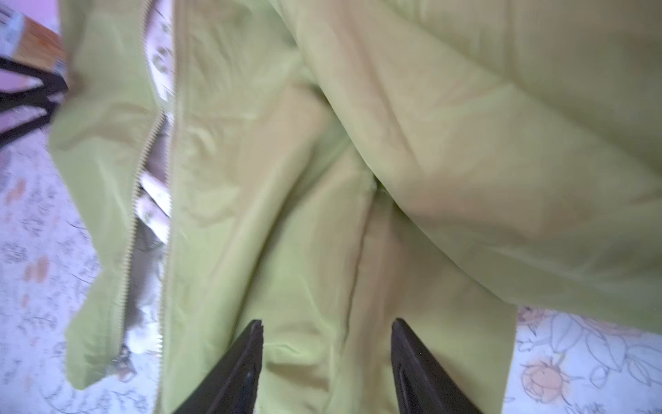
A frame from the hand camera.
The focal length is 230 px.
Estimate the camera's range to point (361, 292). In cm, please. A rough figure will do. 14 centimetres
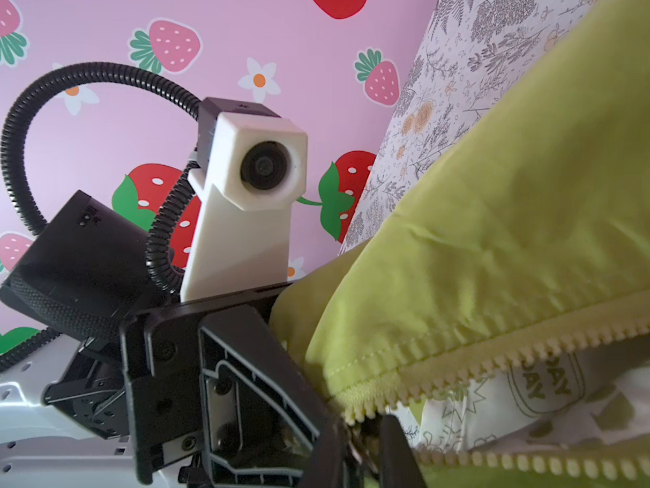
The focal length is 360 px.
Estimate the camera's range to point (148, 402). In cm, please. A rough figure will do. 15 centimetres
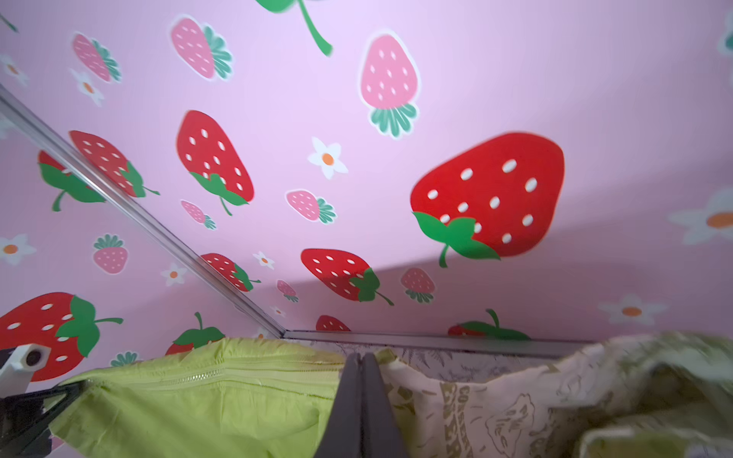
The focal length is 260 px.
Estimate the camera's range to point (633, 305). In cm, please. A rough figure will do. 33 centimetres
